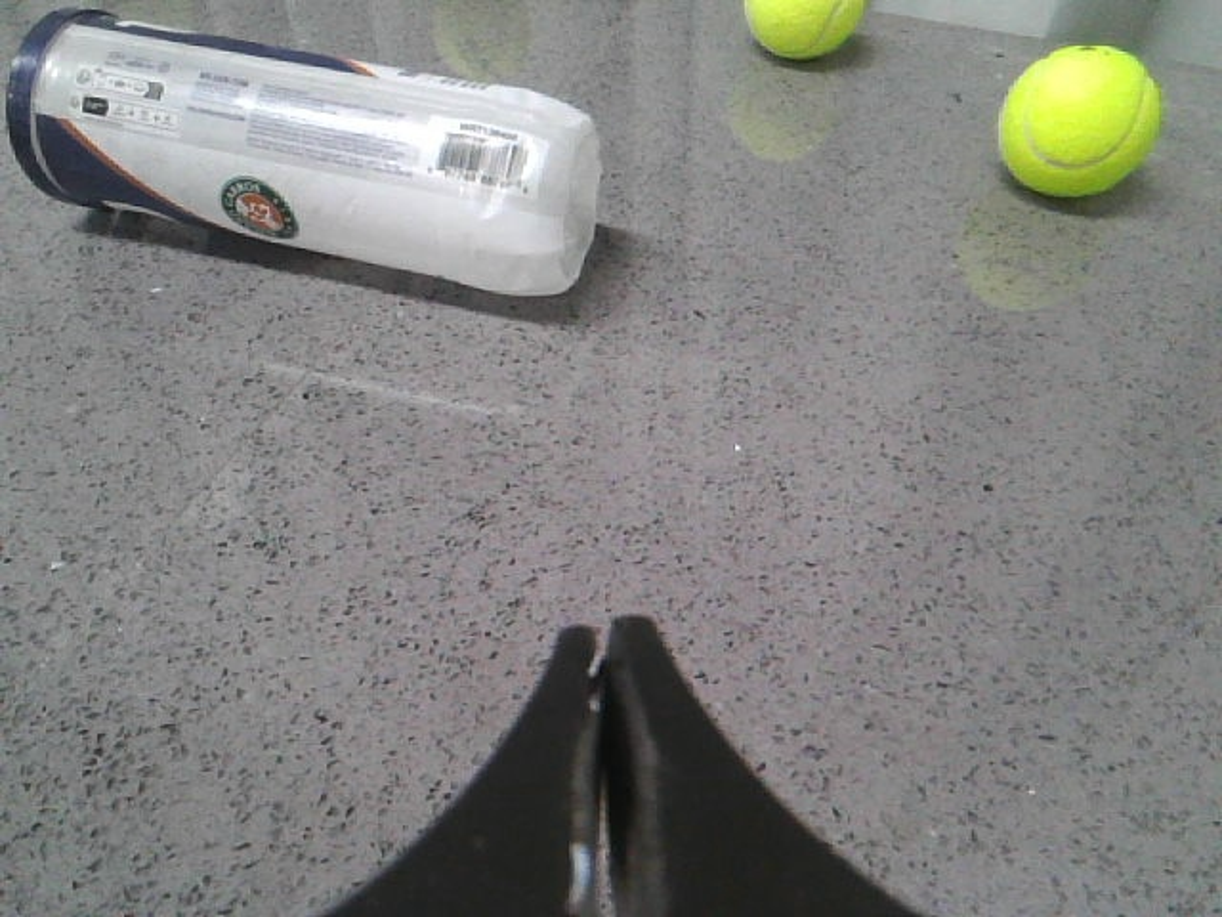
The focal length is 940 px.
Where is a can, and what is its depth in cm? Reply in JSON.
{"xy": [443, 176], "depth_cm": 33.2}
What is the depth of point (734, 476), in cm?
31.2
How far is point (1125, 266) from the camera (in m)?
0.417
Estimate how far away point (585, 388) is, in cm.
33.9
